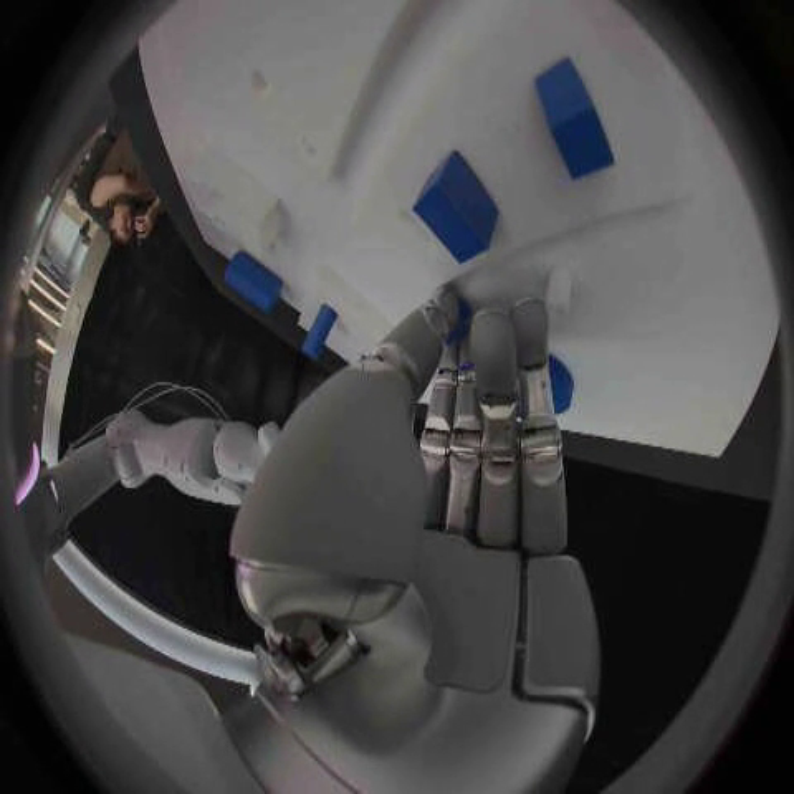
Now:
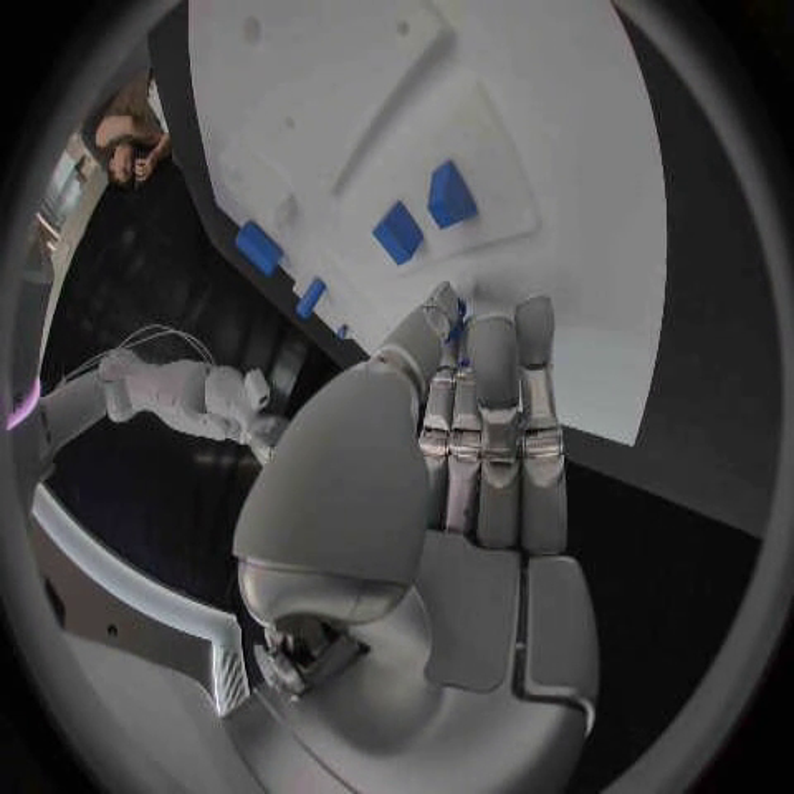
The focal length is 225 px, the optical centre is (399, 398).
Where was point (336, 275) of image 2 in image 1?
[348, 295]
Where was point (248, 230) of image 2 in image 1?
[238, 262]
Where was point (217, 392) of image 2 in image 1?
[228, 452]
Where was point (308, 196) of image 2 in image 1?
[299, 191]
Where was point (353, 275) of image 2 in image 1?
[370, 291]
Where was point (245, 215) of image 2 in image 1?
[233, 244]
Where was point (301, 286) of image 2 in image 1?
[308, 318]
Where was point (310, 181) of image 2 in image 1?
[299, 166]
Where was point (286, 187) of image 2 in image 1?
[271, 190]
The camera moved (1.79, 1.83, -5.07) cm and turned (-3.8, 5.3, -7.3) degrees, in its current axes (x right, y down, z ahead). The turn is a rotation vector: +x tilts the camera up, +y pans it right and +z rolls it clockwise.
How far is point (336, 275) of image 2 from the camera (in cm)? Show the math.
Same point in image 1: (348, 295)
Lens distortion: too large to triangulate
Depth: about 21.9 cm
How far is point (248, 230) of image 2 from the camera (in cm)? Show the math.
Same point in image 1: (238, 262)
Lens distortion: too large to triangulate
Depth: about 21.2 cm
